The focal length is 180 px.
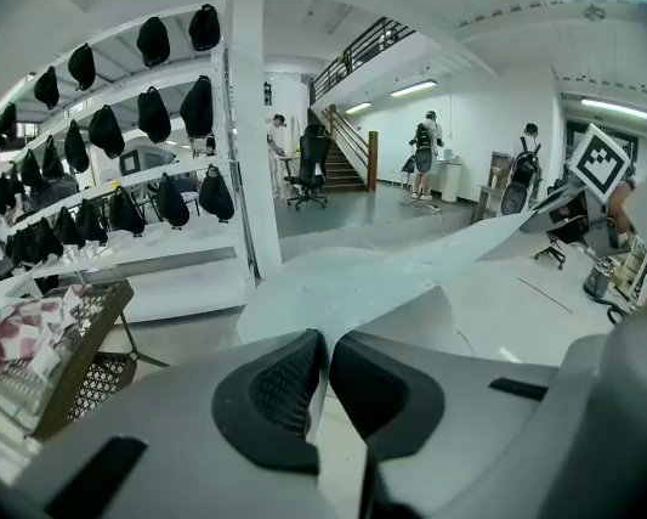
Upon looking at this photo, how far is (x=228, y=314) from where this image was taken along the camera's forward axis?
1.238m

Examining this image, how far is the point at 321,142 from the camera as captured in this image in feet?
6.724

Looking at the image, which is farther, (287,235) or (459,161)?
(459,161)

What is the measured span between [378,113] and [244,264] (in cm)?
548.7

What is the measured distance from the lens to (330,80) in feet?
12.598

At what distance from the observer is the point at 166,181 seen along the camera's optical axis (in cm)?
62.6

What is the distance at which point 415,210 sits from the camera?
2402mm

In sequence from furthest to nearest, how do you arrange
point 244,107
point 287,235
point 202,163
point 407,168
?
point 407,168 > point 287,235 > point 244,107 > point 202,163

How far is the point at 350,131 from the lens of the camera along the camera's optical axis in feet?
12.727

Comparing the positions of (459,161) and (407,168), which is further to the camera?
(407,168)

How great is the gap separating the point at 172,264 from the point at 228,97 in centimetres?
149.2

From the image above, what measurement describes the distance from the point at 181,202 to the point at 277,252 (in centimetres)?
95.3

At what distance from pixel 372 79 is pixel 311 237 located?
3610 millimetres

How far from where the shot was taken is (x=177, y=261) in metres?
1.444

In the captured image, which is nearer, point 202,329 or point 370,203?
point 202,329

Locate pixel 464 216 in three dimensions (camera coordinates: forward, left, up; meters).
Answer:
(2.489, -2.264, 0.643)

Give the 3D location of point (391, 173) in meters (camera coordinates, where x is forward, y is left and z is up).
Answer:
(4.466, -1.848, 2.300)

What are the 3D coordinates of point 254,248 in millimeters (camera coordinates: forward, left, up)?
(1445, 568, 85)

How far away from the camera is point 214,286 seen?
1217 mm

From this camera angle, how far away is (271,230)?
147.5 centimetres

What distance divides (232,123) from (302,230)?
44.90 inches

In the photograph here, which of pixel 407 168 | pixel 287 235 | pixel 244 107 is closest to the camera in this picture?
pixel 244 107

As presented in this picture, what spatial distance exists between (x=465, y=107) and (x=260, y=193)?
12.860 feet
